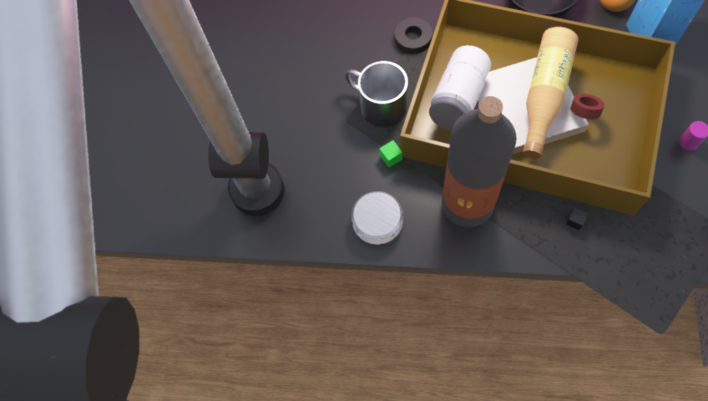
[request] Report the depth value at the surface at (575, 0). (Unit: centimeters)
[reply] 116.3
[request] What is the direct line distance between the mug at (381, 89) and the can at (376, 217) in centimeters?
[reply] 26.6
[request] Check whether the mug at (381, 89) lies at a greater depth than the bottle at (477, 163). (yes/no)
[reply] yes
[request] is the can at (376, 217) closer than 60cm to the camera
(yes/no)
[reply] no
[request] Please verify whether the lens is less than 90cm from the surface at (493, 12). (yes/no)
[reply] no
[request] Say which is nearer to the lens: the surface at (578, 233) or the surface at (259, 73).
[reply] surface at (578, 233)
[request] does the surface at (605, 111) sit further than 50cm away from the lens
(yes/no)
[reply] yes
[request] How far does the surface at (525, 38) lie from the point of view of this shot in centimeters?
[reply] 119.2
